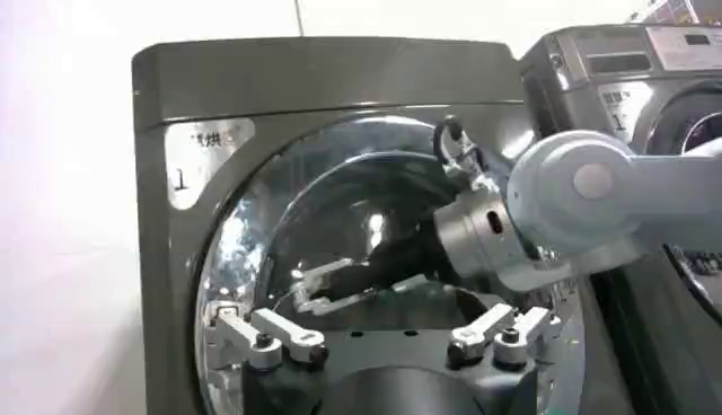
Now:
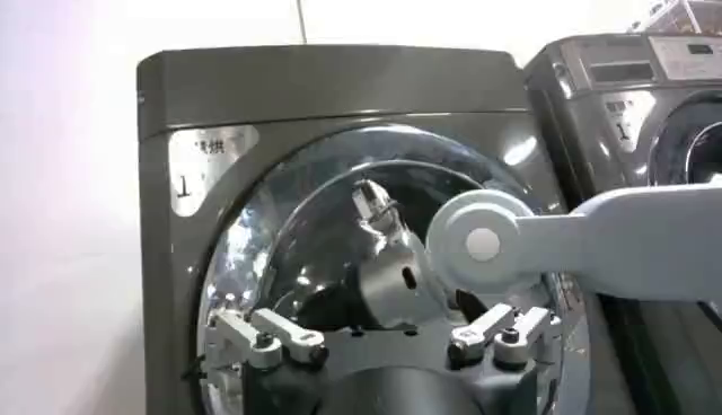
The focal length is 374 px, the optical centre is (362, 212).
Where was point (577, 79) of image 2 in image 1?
[573, 70]
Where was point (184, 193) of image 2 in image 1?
[181, 186]
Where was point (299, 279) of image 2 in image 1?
[296, 272]
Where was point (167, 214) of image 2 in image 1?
[165, 208]
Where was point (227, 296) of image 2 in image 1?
[223, 290]
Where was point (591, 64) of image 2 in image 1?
[588, 55]
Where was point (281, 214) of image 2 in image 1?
[277, 208]
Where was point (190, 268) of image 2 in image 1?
[187, 262]
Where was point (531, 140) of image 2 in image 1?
[528, 132]
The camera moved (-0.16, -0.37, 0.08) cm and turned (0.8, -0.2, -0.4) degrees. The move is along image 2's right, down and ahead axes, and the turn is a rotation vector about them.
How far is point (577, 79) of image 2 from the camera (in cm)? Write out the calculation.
In image 1: (573, 70)
Lens distortion: small
Corrected for the turn = (573, 70) rotated by (-0.8, 0.2, 0.4) degrees = (575, 77)
Shift in x = 575 - 577 = -2 px, too small to triangulate
Depth ≈ 72.8 cm
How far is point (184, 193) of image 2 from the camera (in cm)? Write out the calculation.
In image 1: (181, 186)
Lens distortion: small
Corrected for the turn = (181, 186) rotated by (-0.8, 0.2, 0.4) degrees = (183, 190)
Shift in y = 190 - 193 = -3 px, too small to triangulate
Depth ≈ 48.5 cm
